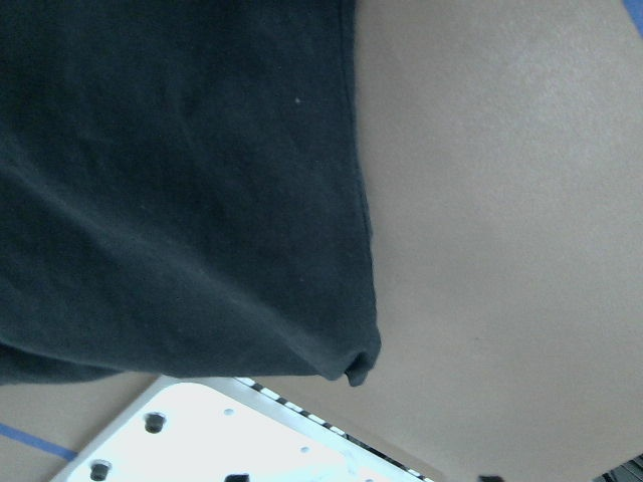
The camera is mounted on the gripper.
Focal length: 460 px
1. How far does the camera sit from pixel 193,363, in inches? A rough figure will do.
It's roughly 10 in from the lens.
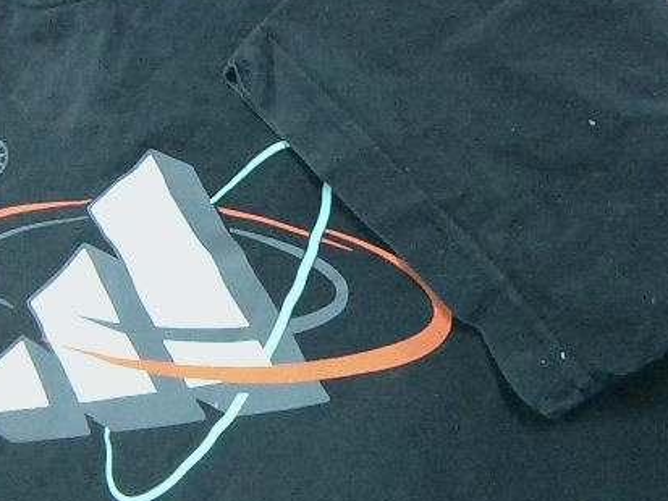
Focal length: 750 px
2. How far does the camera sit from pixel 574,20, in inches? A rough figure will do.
It's roughly 10 in from the lens.
